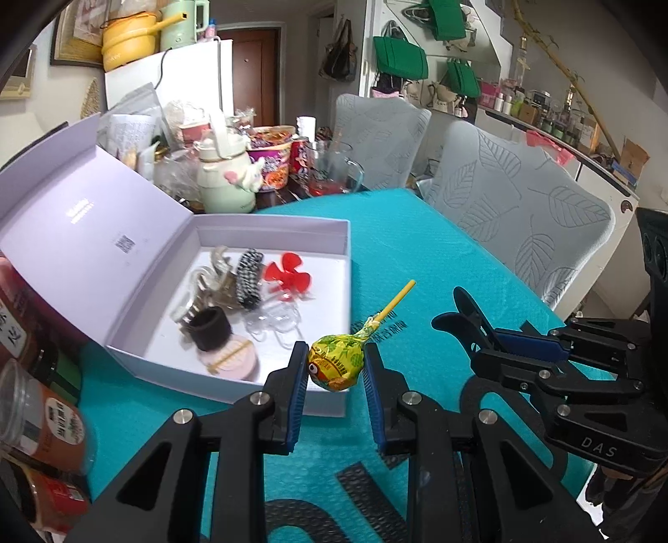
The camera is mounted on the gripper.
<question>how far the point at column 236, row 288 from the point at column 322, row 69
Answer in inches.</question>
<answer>92.1 in.</answer>
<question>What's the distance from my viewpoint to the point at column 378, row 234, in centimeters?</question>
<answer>39.6 cm.</answer>
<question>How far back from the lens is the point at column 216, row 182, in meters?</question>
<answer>0.353 m.</answer>
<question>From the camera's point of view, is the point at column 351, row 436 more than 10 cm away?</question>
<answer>Yes.</answer>
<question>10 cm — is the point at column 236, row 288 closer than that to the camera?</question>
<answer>No.</answer>
